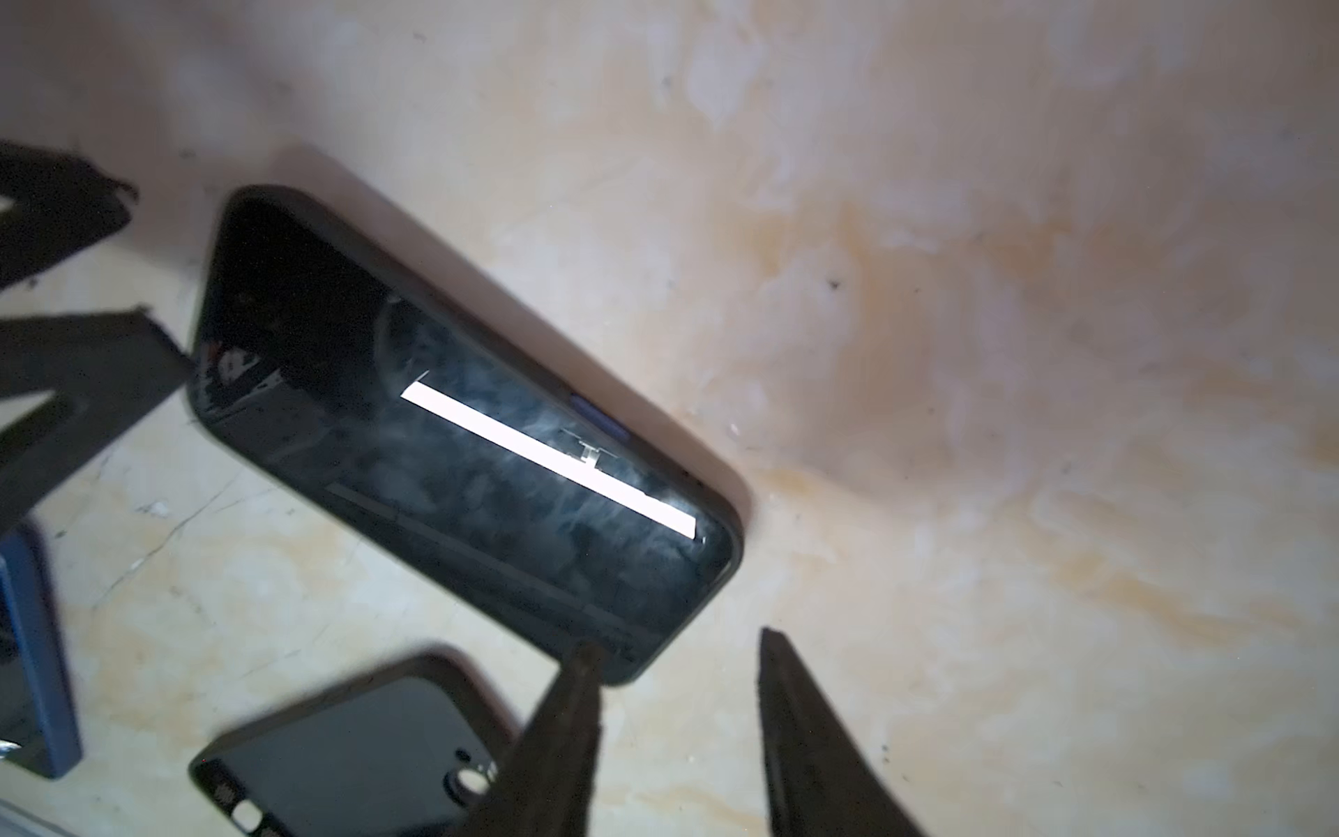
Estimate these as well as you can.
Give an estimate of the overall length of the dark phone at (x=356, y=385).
~15.1 cm
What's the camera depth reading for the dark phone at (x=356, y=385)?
~12.5 cm
